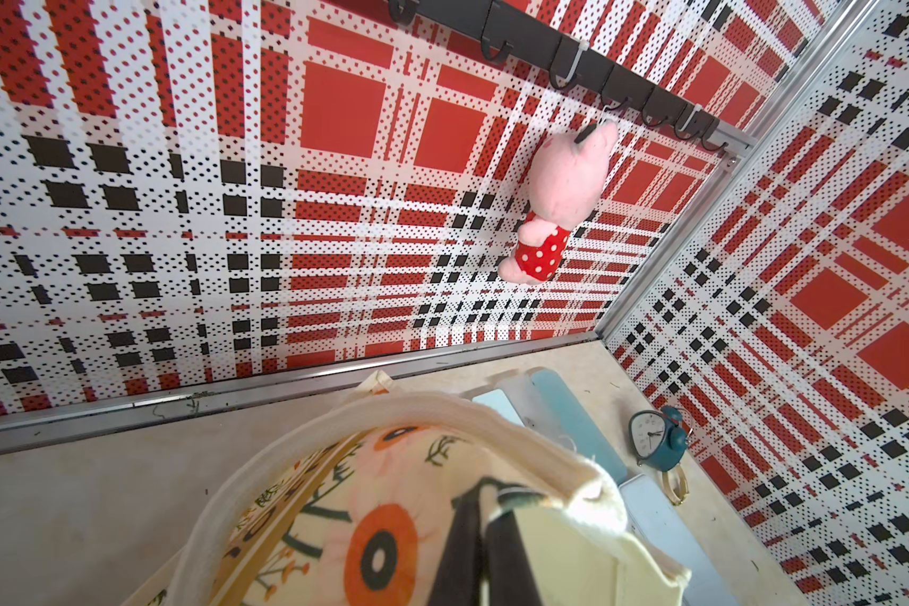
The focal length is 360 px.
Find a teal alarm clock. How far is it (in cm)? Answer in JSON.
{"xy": [658, 432], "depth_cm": 61.6}
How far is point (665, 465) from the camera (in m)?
0.607
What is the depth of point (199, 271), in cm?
37.6
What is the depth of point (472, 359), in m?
0.684
